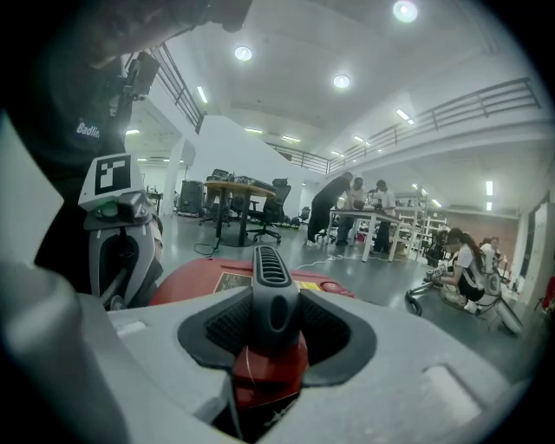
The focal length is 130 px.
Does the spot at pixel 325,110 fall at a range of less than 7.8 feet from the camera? No.
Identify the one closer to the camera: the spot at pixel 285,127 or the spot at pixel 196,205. Should be the spot at pixel 196,205.
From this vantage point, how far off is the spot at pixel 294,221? 14.1 feet.
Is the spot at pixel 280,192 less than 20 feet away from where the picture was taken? Yes.
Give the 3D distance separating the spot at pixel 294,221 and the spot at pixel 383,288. About 11.5 feet.
